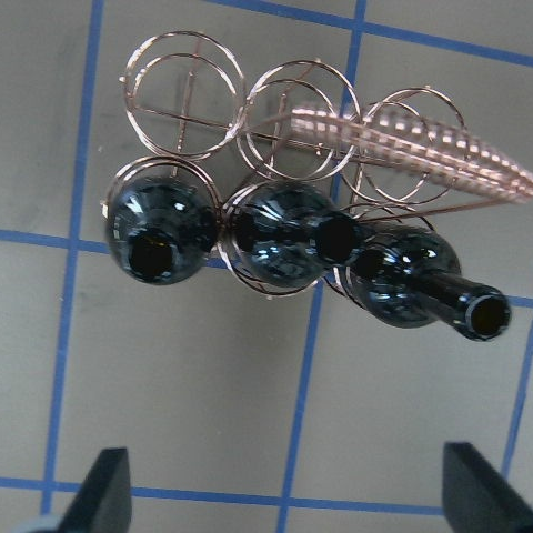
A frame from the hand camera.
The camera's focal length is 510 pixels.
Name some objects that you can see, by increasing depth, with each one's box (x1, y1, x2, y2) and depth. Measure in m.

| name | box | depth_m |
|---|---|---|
| dark wine bottle | [105, 177, 219, 285] | 0.306 |
| dark wine bottle | [228, 181, 364, 288] | 0.313 |
| dark wine bottle | [341, 222, 511, 341] | 0.323 |

